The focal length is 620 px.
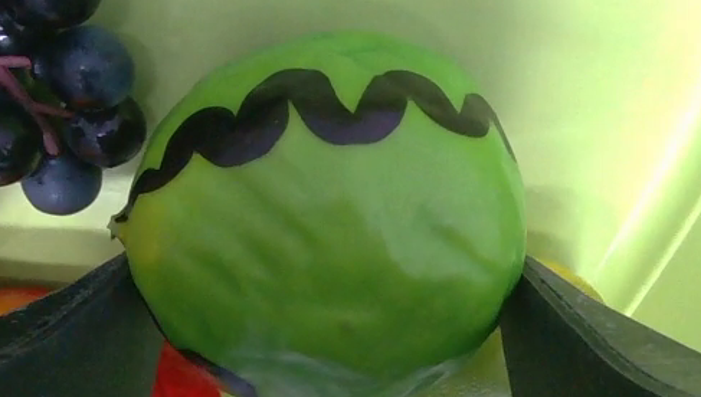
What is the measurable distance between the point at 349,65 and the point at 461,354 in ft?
0.197

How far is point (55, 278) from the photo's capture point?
0.602 feet

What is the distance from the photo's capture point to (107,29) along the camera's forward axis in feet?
0.441

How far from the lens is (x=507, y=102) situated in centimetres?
17.6

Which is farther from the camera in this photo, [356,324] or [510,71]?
[510,71]

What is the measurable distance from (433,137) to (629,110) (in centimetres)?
10.5

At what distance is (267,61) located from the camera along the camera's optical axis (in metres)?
0.116

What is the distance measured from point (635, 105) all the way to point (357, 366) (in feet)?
0.408

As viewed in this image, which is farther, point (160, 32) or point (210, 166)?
point (160, 32)

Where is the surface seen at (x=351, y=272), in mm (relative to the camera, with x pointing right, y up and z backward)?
(0, -13, -108)

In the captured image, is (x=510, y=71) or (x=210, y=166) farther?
(x=510, y=71)

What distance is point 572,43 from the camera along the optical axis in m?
0.169

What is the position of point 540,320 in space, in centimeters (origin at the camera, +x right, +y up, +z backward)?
(3.3, -2.1, -10.9)

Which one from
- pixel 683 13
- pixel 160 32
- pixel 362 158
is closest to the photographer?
pixel 362 158

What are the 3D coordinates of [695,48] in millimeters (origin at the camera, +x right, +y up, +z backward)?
(101, 44, -177)

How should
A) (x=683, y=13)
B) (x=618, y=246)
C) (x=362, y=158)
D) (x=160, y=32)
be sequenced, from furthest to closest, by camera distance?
1. (x=618, y=246)
2. (x=683, y=13)
3. (x=160, y=32)
4. (x=362, y=158)

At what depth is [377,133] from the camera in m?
0.104

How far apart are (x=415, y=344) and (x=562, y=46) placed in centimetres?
10.0

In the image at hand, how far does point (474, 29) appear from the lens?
0.162 metres

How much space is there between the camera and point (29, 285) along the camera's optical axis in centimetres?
18.0

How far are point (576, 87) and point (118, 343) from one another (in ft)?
0.453

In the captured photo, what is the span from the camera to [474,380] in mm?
166

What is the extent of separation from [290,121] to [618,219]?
0.145m
